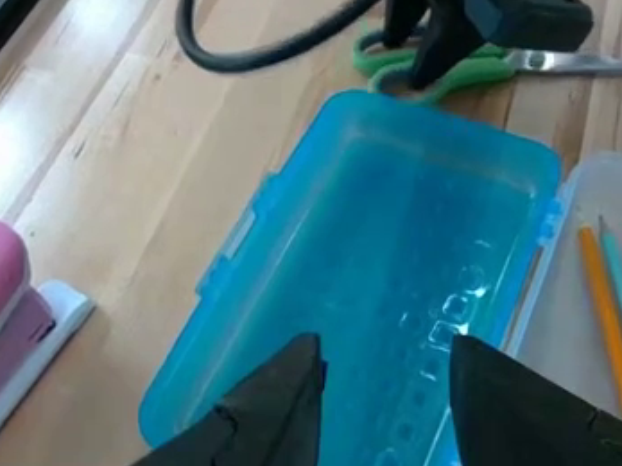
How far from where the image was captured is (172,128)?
0.389 meters

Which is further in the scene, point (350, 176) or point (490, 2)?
point (350, 176)

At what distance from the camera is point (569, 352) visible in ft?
0.921

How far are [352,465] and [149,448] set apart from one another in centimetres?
10.2

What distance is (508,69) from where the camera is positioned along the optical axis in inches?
14.24

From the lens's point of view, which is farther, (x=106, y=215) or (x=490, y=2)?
(x=106, y=215)

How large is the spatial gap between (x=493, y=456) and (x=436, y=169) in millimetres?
272

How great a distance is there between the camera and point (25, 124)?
409 mm

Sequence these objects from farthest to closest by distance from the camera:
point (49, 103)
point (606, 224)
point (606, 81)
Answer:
point (49, 103)
point (606, 81)
point (606, 224)

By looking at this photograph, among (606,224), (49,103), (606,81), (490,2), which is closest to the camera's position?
(490,2)

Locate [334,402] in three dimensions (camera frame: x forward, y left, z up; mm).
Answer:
(284, -12, -84)

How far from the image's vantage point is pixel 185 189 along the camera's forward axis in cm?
36.3

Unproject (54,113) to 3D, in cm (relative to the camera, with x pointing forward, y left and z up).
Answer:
(41.0, 17.5, 8.1)

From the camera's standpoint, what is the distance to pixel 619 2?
1.265 feet

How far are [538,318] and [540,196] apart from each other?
72 millimetres

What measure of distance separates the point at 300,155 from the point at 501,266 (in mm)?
131

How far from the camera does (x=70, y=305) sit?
31.5cm

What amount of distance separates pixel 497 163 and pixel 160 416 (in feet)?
0.754

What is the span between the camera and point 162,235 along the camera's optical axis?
1.146 ft

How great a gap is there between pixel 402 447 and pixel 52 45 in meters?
0.377

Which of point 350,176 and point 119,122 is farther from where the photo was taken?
point 119,122

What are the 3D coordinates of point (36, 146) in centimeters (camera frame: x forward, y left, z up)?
(39.8, 18.2, 5.7)

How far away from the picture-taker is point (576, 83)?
14.06 inches
